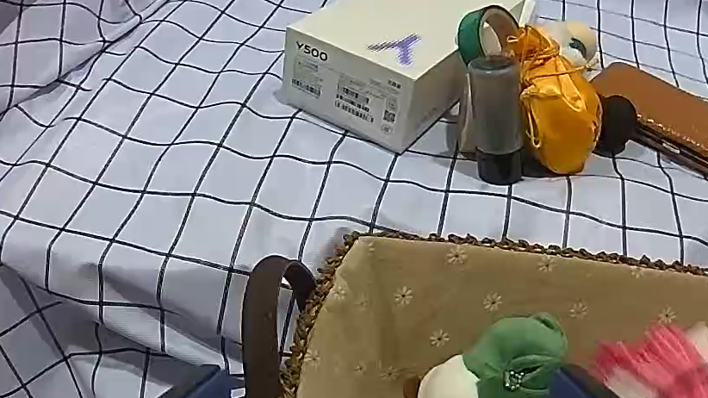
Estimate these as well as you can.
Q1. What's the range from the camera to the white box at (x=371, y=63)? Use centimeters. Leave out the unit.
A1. 35.9

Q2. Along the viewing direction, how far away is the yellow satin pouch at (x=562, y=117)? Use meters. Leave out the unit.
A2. 0.348

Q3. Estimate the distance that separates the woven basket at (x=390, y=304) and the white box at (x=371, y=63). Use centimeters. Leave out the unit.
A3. 13.7

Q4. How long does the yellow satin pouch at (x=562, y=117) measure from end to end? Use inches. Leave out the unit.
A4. 3.4

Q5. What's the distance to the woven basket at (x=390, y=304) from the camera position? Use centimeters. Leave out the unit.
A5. 32.5

